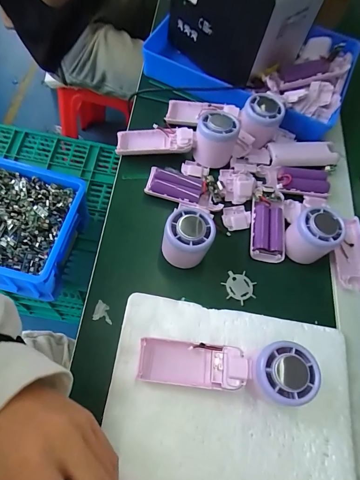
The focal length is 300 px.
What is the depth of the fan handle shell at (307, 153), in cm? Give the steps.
Edges: (269, 154), (339, 154)
Real size ≈ 10.3 cm
Size in the image = 339 − 269 = 70 px
Depth = focal length × real size ÷ size in the image = 300 × 10.3 ÷ 70 = 44.1 cm
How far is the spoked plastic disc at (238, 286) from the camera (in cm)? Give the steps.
Edges: (220, 284), (256, 284)
Real size ≈ 4.3 cm
Size in the image = 256 − 220 = 36 px
Depth = focal length × real size ÷ size in the image = 300 × 4.3 ÷ 36 = 35.8 cm
